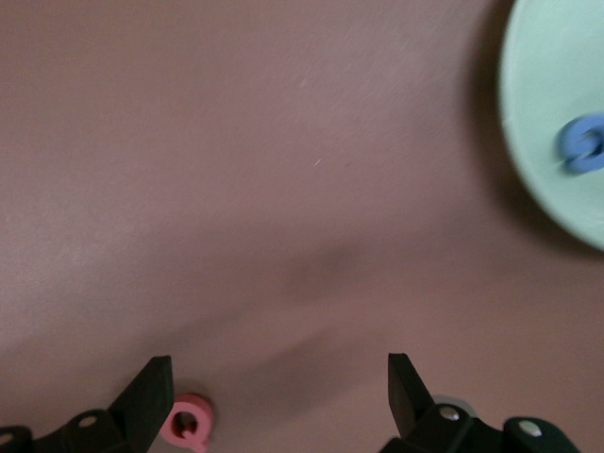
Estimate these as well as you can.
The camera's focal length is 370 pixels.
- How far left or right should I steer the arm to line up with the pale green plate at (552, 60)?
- The arm's lateral step to align the jaws with the pale green plate at (552, 60) is 150 mm right.
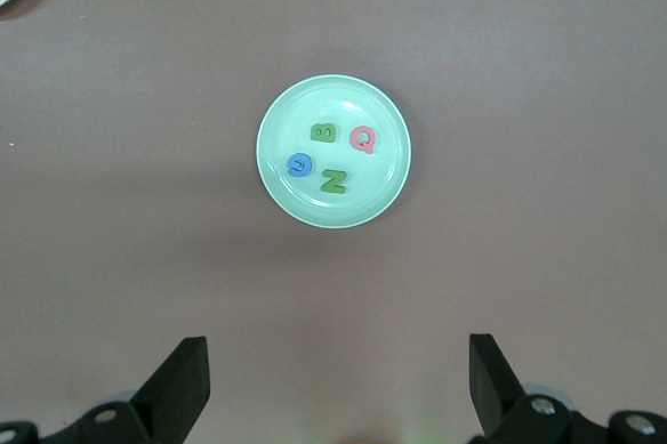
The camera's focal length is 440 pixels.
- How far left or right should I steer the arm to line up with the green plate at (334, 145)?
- The arm's lateral step to align the jaws with the green plate at (334, 145) is 30 mm left.
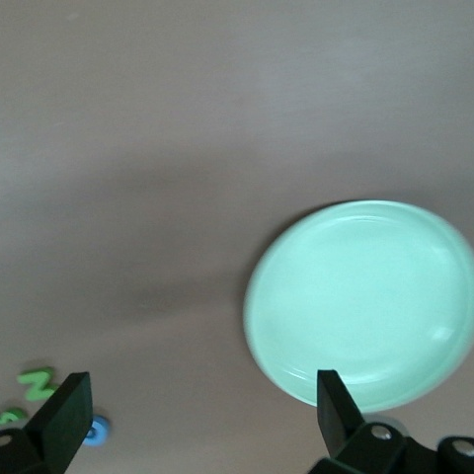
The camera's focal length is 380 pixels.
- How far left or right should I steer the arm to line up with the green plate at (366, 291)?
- The arm's lateral step to align the jaws with the green plate at (366, 291) is 137 mm right.
